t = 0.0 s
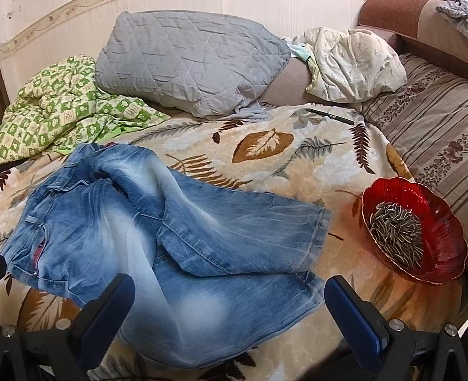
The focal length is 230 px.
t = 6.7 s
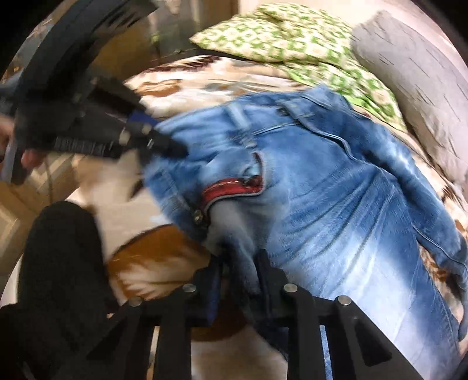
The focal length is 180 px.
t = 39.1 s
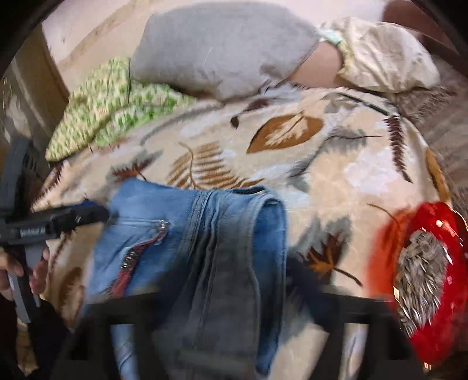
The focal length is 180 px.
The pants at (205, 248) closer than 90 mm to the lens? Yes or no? no
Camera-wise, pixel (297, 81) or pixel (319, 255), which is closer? pixel (319, 255)
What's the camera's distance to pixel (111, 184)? 302 mm
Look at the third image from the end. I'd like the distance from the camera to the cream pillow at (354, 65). 581 mm
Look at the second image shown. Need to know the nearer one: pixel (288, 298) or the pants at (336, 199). pixel (288, 298)
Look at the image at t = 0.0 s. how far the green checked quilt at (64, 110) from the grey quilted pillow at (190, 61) 377 mm
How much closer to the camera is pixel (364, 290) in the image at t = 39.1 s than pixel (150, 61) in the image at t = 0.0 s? 403 mm
